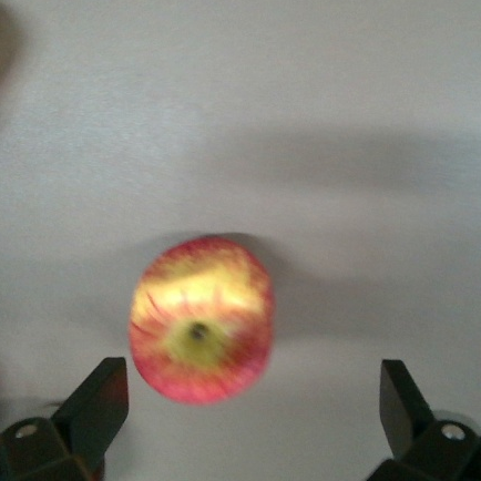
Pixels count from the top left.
Which direction along the image's vertical axis must the gripper shift to point at the apple @ [202, 311]? Return JSON. -> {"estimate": "up"}
Camera-to-apple @ [202, 311] range (mm)? No need to be exact. Return JSON. -> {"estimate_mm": 181}
Right or left: which way to slide the gripper toward the apple @ [202, 311]? Return JSON. -> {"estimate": "left"}
